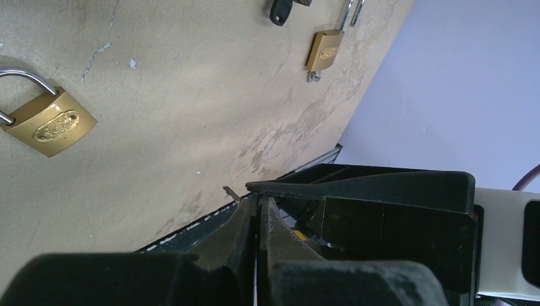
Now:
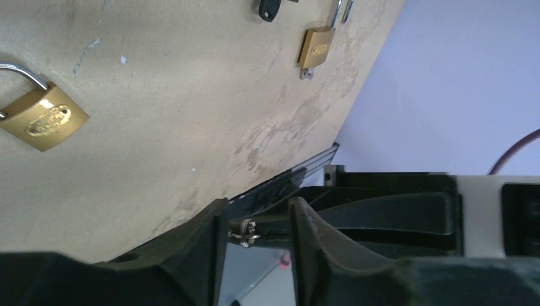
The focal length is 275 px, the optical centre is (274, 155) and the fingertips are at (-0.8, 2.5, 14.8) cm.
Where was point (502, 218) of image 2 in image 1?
[521, 241]
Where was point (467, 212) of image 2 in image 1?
[484, 232]
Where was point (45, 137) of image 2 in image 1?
[52, 142]
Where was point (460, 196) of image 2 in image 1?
[481, 210]
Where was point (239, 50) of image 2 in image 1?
[248, 53]
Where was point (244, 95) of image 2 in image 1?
[251, 99]
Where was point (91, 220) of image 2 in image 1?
[95, 223]
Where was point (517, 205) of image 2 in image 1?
[537, 230]
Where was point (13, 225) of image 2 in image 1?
[17, 230]
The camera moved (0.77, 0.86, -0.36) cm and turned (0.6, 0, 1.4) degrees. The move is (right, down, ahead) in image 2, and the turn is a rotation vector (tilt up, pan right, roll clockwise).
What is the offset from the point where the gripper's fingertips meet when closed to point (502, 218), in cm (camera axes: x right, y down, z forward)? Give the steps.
Match in image 1: (521, 241)
Lens distortion: small
With the camera's turn undone = (521, 241) rotated by (-0.6, 0, -1.4) degrees = (524, 238)
Disparity in x = 524 - 502 = 22 px
Pixels from centre = 524 - 274 = 250 px
Depth = (focal length * move right - pixels from centre * move ahead) / disparity = (275 * 0.77 - 250 * (-0.36)) / 22 = (211.75 - (-90)) / 22 = 301.75 / 22 = 13.7 cm
Right of the camera ≈ 11.6 cm
Down from the camera ≈ 3.2 cm
From the fingertips = (right, down, depth) - fingertips = (11.6, 3.2, 13.7) - (-0.8, 2.5, 14.8) = (12.4, 0.7, -1.1) cm
Between the fingers? no
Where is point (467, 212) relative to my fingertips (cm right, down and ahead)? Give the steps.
Match in image 1: (484, 232)
Lens distortion: small
With the camera's turn undone = (484, 232) rotated by (-0.6, 0, -1.4) degrees = (486, 230)
Disparity in x = 486 - 467 = 19 px
Pixels from centre = 486 - 274 = 212 px
Depth = (focal length * move right - pixels from centre * move ahead) / disparity = (275 * 0.77 - 212 * (-0.36)) / 19 = (211.75 - (-76.32)) / 19 = 288.07 / 19 = 15.2 cm
Right of the camera = (x - centre x) * depth / focal length = (467 - 274) * 15.2 / 275 = 10.7 cm
Down from the camera = (y - centre y) * depth / focal length = (212 - 155) * 15.2 / 275 = 3.2 cm
From the fingertips = (right, down, depth) - fingertips = (10.7, 3.2, 15.2) - (-0.8, 2.5, 14.8) = (11.5, 0.7, 0.4) cm
Between the fingers? no
